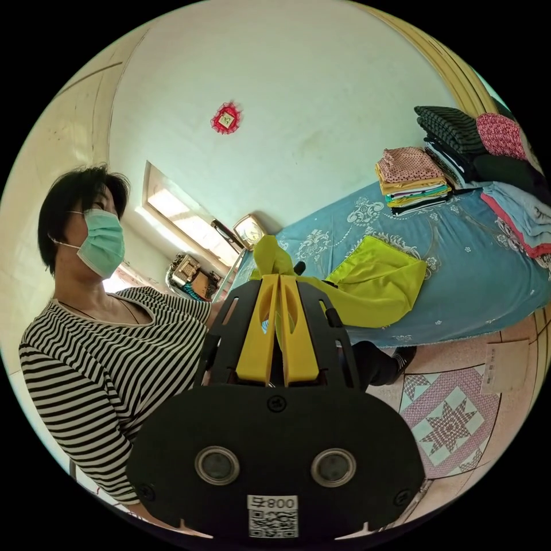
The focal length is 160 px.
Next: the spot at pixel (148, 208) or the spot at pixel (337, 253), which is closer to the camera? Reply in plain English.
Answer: The spot at pixel (337, 253).
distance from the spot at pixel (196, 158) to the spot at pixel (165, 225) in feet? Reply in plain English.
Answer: Best guess: 5.7 ft.
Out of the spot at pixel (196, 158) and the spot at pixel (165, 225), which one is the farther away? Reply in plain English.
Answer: It would be the spot at pixel (165, 225).
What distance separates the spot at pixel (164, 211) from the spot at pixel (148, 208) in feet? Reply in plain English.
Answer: Looks like 1.3 ft.
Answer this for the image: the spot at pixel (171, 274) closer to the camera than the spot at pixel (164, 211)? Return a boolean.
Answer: False
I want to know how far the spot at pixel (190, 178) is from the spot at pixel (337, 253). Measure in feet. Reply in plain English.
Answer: Roughly 6.1 ft in a straight line.
